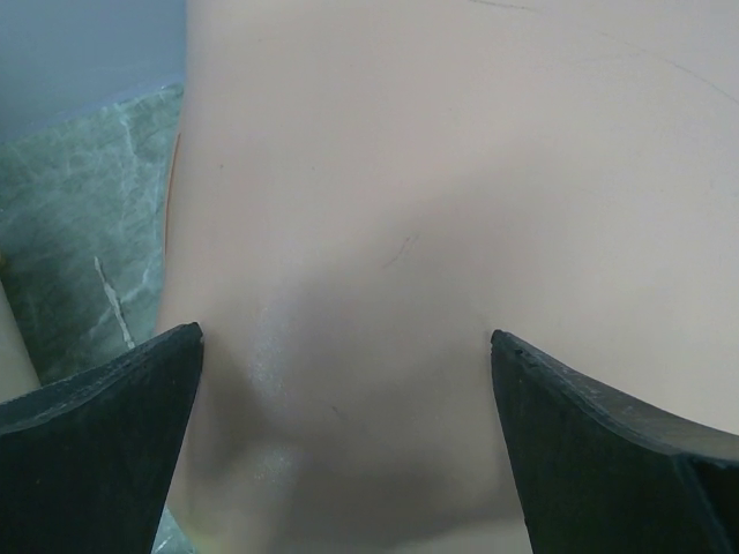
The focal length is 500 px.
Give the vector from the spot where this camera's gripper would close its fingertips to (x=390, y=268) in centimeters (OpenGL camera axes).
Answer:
(1.3, 2.1, -0.7)

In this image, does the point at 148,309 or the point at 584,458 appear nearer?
the point at 584,458

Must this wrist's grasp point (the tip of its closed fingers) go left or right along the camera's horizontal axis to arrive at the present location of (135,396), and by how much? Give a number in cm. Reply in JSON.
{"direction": "left", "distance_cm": 4.3}

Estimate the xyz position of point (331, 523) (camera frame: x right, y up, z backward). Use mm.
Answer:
(-11, -69, -139)

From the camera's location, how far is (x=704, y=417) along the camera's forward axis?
160 millimetres

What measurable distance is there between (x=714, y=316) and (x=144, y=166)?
1.268 feet

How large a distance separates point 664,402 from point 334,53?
0.529 feet

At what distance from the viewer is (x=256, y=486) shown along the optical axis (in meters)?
0.138

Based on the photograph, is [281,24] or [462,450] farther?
[281,24]

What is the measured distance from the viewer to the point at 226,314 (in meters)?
0.148

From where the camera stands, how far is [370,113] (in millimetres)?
171

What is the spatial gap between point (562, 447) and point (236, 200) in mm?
116

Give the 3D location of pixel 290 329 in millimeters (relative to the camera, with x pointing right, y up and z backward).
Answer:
(-23, -16, -147)

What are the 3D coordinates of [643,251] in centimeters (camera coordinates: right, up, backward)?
(9.5, 0.9, -17.2)

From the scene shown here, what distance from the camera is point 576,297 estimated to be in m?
0.164

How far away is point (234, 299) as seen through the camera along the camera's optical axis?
14.9 cm

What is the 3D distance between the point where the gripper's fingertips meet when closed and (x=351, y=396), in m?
0.017

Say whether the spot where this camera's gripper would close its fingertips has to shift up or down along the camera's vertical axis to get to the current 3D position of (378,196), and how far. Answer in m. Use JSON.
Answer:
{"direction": "up", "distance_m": 0.044}

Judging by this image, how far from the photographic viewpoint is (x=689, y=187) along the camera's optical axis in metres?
0.183

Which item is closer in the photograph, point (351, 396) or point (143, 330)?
point (351, 396)

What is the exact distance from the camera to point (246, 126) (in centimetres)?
16.6

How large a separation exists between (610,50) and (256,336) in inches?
6.77

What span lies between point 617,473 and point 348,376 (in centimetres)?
8.3

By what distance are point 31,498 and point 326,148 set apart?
0.410 feet

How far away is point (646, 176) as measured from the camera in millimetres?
181

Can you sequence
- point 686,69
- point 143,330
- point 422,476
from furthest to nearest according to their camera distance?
point 143,330 → point 686,69 → point 422,476

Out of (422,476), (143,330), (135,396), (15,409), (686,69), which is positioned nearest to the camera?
(15,409)
